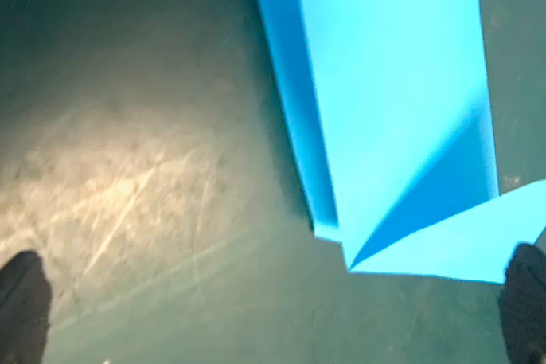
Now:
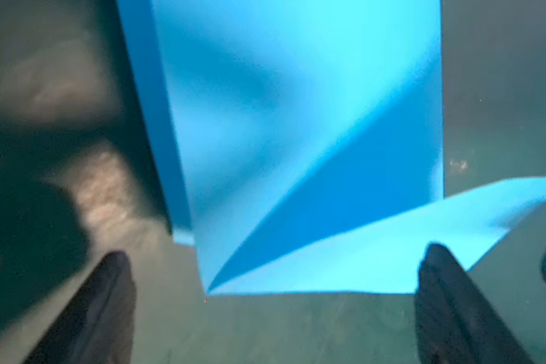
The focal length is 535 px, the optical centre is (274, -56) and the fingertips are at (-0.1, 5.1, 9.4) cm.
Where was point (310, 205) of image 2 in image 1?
[411, 207]
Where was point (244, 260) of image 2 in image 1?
[370, 247]
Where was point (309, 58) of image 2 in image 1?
[394, 111]
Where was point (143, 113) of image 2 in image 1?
[296, 157]
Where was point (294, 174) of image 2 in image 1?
[400, 188]
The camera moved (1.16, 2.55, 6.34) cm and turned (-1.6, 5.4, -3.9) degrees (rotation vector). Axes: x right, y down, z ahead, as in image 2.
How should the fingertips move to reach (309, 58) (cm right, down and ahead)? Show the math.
Match in image 1: (394, 111)
Lens distortion: small, but non-square pixels can throw off triangulation
Depth by eye ≈ 11.7 cm
Right of the camera ≈ 0.8 cm
Down from the camera ≈ 2.3 cm
From the fingertips = (right, down, depth) - fingertips = (0.8, 2.3, 11.7) - (-0.1, 5.1, 9.4) = (0.9, -2.8, 2.3) cm
Between the fingers? no
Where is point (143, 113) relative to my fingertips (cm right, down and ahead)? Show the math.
Match in image 1: (296, 157)
Lens distortion: small
With the camera's turn undone = (296, 157) rotated by (1.6, -5.4, 3.9) degrees = (232, 140)
Parallax in x = 232 - 143 = 89 px
Pixels from centre = 232 - 274 = -42 px
Depth = (focal length × move right - pixels from centre × move ahead) / parallax = (535 × 1.16 - (-42) × 6.34) / 89 = (620.6 - (-266.28)) / 89 = 886.88 / 89 = 10.0 cm
Right of the camera ≈ -2.4 cm
Down from the camera ≈ 2.9 cm
From the fingertips = (right, down, depth) - fingertips = (-2.4, 2.9, 10.0) - (-0.1, 5.1, 9.4) = (-2.3, -2.2, 0.6) cm
Between the fingers? maybe
